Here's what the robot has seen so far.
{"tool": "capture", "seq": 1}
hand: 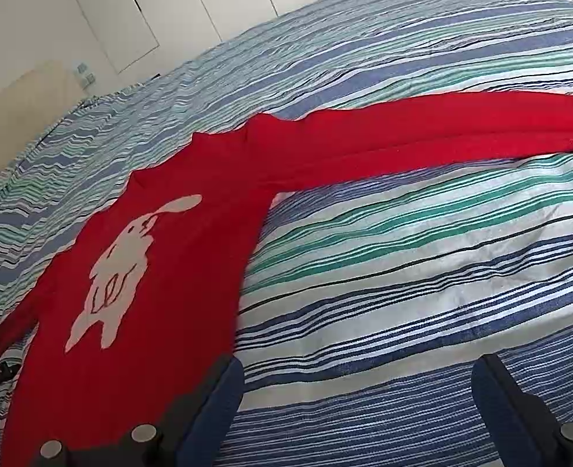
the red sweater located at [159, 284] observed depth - 31.4 cm
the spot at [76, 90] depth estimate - 161.0 cm
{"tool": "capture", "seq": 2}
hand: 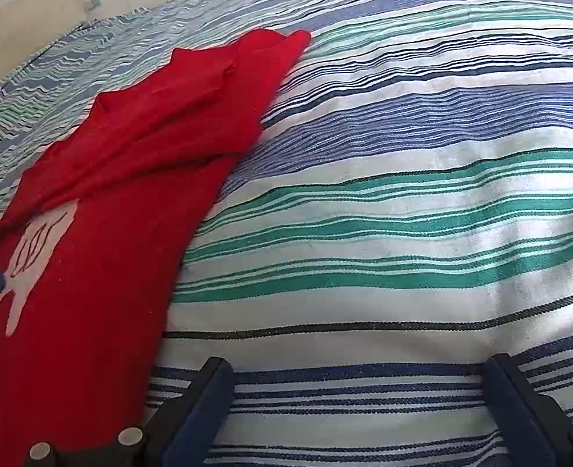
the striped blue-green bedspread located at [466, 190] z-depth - 12.1 cm
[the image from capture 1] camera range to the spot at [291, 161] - 35.3 cm
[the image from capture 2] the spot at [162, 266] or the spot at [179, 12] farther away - the spot at [179, 12]
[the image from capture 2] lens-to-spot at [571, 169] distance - 10.9 cm
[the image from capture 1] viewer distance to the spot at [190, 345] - 23.9 cm
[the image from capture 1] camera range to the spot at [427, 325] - 16.9 cm
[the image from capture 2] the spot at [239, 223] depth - 15.5 cm
